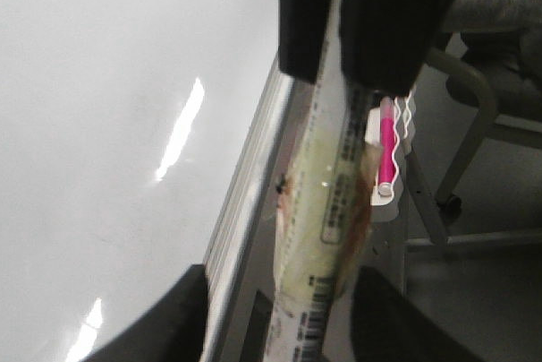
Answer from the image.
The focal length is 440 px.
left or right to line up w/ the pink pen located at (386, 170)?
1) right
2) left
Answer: 1) right
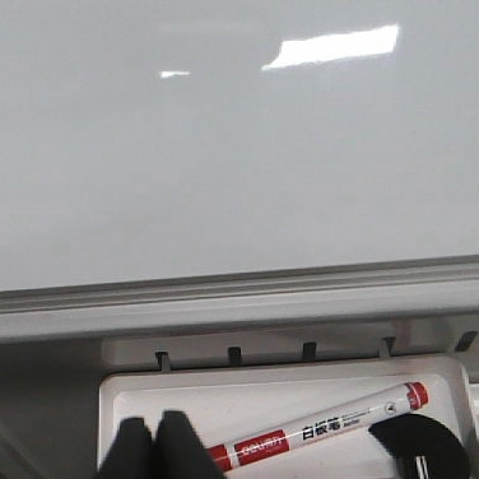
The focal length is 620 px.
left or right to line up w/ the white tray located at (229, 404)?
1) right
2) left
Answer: 1) right
